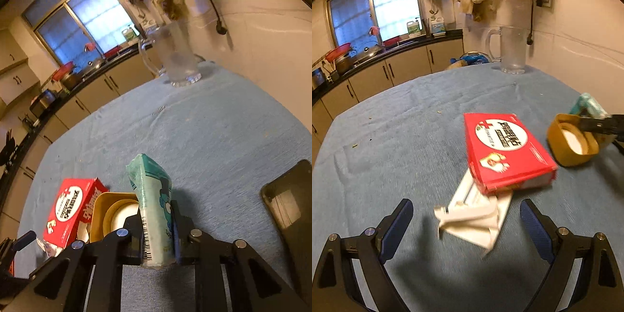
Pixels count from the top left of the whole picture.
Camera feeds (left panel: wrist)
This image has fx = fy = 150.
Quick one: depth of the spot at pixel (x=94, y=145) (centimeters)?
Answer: I'd estimate 30.8 cm.
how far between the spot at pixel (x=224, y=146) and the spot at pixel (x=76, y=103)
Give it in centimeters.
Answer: About 151.1 cm apart.
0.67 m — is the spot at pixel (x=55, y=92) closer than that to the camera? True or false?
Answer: False.
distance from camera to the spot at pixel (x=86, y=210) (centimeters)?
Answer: Close to 16.5 cm.
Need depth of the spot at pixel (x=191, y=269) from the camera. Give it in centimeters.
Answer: That's 9.7 cm.
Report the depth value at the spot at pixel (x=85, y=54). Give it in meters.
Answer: Approximately 1.428 m.
